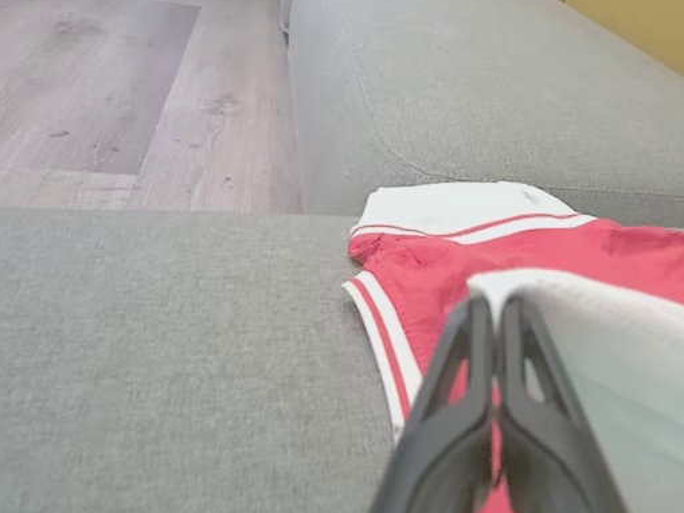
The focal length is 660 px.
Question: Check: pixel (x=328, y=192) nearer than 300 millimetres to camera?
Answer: nope

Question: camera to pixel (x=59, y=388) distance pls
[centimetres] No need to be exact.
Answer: 24 centimetres

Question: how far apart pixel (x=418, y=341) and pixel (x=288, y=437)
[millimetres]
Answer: 62 millimetres

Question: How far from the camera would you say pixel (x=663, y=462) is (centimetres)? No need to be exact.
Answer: 11 centimetres

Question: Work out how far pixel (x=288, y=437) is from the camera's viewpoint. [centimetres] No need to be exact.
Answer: 22 centimetres

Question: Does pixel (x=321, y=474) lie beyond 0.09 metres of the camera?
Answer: yep

